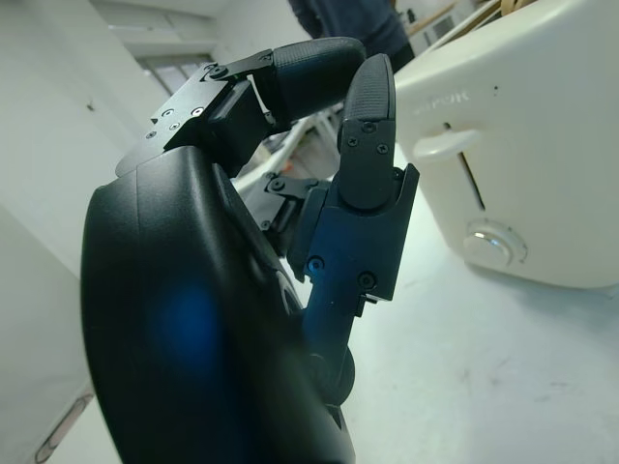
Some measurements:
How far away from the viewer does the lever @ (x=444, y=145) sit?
16.4 centimetres
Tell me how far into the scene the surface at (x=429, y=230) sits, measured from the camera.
32.6 centimetres
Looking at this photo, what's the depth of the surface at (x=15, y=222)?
140.2 centimetres
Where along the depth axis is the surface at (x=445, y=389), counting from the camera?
19.3 centimetres
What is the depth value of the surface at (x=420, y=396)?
19.9 centimetres
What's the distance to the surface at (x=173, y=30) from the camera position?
321.1 centimetres
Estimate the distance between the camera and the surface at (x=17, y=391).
120.7 centimetres
